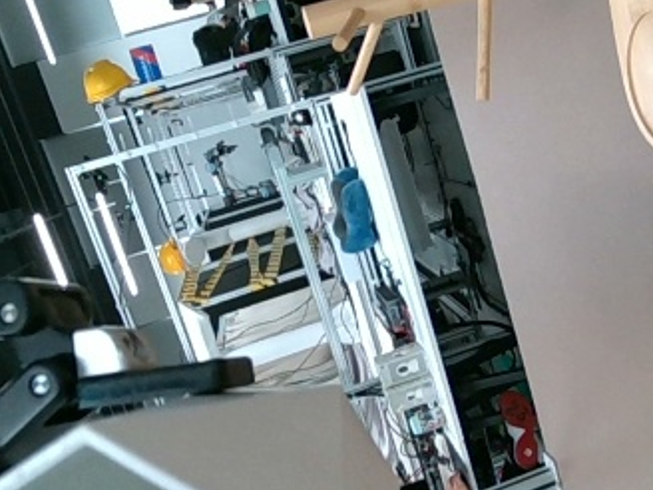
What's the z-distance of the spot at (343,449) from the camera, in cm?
17.4 cm
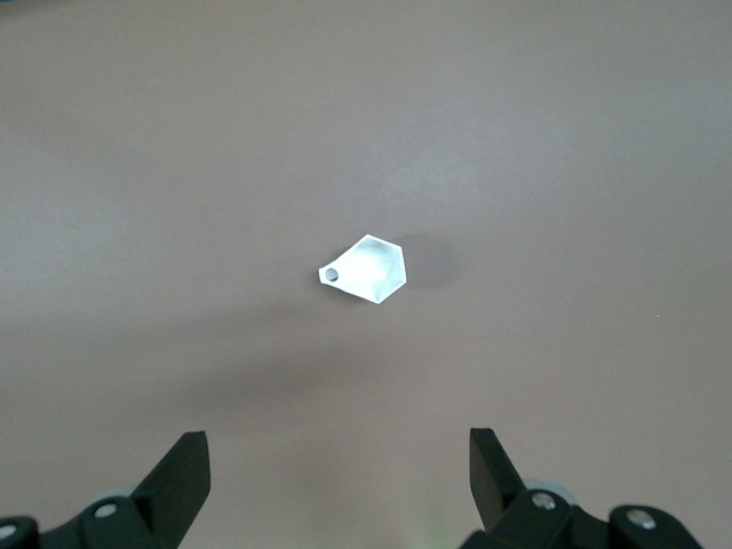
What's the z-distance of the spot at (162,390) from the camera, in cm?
67.3 cm
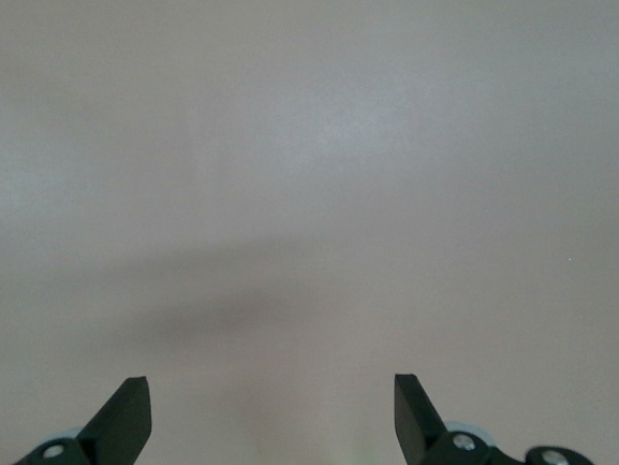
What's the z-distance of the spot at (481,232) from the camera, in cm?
66.0 cm
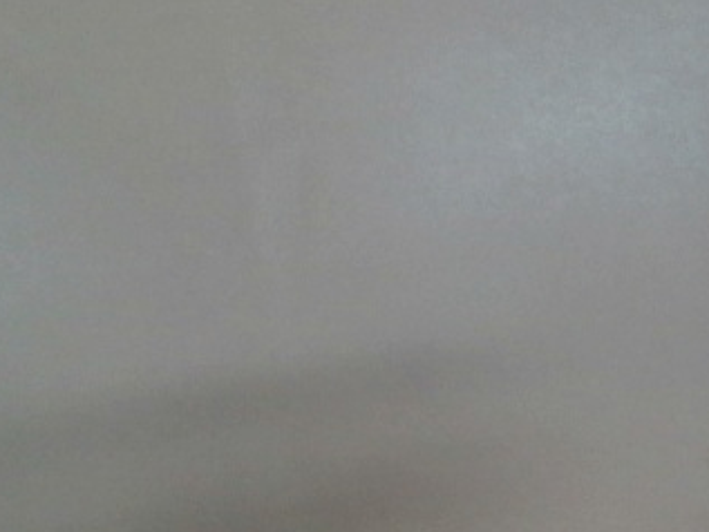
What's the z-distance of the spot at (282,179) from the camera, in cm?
65.0 cm
